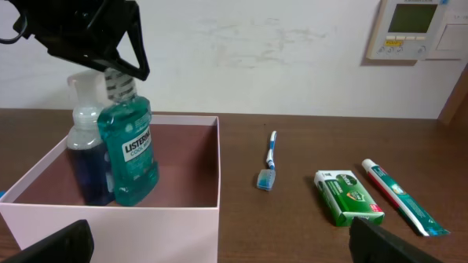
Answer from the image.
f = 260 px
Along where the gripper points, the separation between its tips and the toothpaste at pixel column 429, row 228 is 17 cm.
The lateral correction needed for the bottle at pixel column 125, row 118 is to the left.
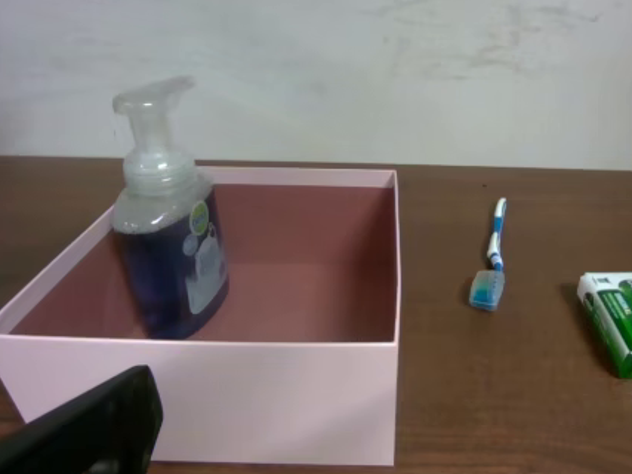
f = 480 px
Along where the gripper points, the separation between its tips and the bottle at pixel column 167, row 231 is 19 cm.
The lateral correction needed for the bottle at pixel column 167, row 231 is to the left.
